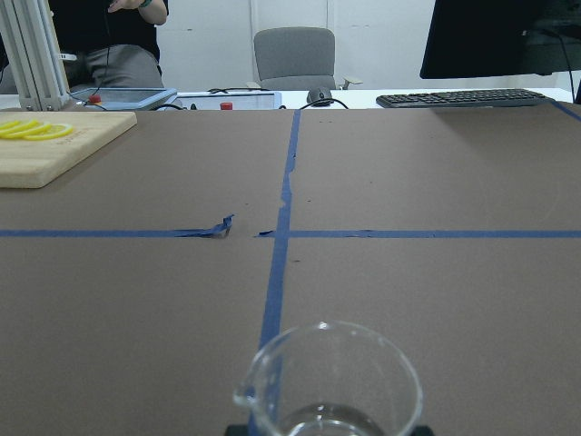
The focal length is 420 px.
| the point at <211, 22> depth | 2368 mm. |
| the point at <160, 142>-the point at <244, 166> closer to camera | The point at <244, 166>. |
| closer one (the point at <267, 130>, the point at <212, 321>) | The point at <212, 321>. |
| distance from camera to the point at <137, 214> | 356 mm. |
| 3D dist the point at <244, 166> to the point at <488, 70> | 522 mm. |
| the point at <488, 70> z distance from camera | 730 mm. |
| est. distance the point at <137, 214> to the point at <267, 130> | 266 mm. |
